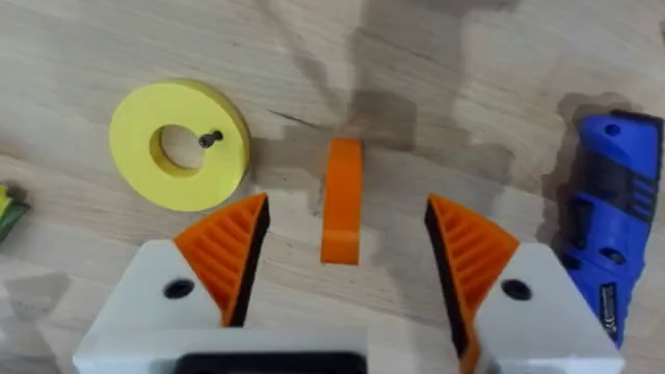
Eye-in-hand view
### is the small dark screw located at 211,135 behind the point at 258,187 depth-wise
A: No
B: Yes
A

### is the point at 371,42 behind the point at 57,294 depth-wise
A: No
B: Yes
A

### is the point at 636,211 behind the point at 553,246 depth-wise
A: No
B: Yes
A

